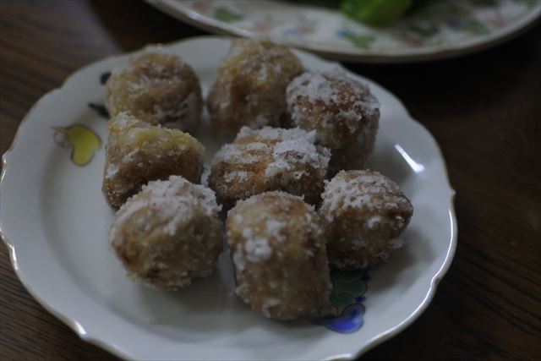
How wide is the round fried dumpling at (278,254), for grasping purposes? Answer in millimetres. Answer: Roughly 31 millimetres.
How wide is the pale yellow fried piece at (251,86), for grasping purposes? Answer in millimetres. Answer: Roughly 43 millimetres.
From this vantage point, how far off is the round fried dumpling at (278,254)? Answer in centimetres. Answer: It's 28.0 centimetres away.
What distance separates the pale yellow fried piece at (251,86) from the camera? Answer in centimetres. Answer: 34.2 centimetres.
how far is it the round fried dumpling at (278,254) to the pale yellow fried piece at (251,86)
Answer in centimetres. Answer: Around 8.8 centimetres, point to point.
